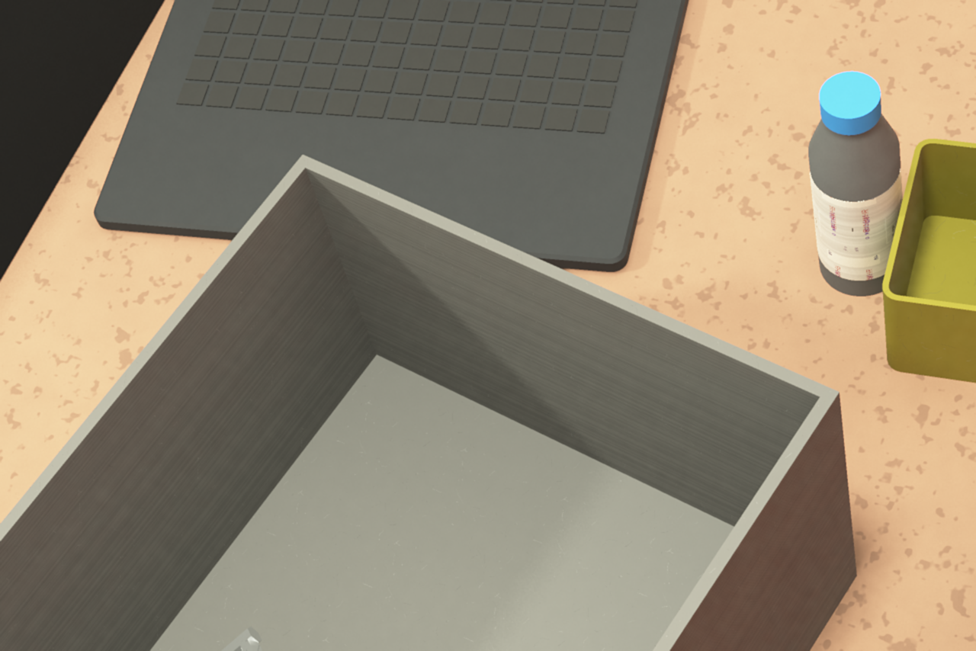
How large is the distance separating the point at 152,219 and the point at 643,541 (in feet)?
1.19

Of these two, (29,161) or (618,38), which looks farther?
(29,161)

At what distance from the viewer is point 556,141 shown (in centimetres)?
134.2

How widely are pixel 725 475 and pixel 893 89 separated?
0.30 m

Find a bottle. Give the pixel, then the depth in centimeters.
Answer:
(854, 184), 118.1 centimeters

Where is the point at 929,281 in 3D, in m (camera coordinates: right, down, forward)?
(0.236, -0.023, 1.255)

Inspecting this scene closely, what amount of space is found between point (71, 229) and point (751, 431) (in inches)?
18.83

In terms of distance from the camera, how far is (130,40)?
1663 millimetres

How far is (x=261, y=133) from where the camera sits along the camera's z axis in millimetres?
1385

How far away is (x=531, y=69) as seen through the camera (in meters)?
1.38

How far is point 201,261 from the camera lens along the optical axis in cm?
135.3

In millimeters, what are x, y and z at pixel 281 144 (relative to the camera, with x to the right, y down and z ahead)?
(-121, -106, 1377)

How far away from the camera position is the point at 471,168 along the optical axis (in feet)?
4.40

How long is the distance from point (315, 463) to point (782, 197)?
11.74 inches

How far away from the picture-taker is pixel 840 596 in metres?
1.16

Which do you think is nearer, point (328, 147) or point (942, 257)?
point (942, 257)

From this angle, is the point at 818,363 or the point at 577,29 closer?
the point at 818,363

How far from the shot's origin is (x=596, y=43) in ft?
4.52
